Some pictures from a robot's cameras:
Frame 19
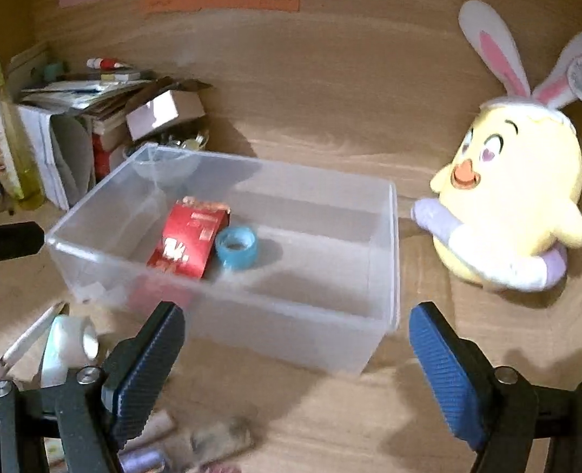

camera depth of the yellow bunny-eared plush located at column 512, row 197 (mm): 216
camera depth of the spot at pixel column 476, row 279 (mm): 261
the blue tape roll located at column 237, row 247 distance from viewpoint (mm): 312
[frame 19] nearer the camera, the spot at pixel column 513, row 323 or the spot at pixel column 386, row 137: spot at pixel column 513, row 323
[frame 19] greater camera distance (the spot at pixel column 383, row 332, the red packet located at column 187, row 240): red packet located at column 187, row 240
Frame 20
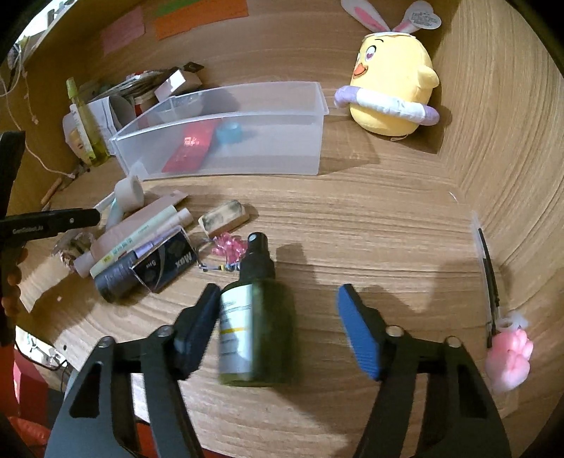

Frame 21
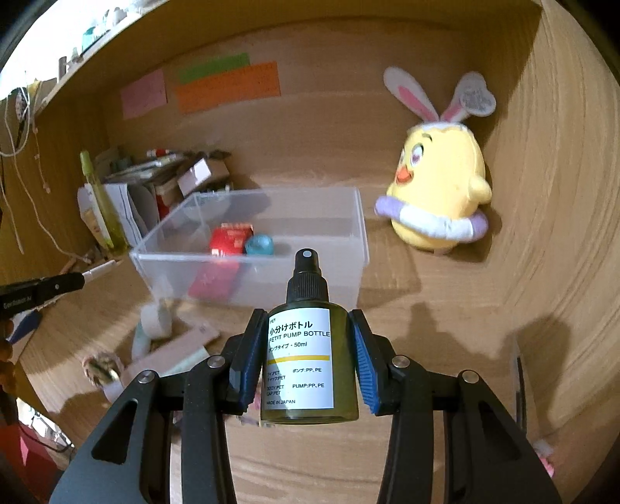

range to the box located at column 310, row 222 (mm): 350
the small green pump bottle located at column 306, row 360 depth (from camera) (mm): 84
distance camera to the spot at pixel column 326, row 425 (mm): 151
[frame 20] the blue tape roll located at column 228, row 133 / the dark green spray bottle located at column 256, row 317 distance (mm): 174
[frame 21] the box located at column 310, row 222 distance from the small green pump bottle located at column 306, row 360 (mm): 281
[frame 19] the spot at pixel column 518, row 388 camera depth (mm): 61
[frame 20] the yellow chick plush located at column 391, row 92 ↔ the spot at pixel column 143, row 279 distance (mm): 327
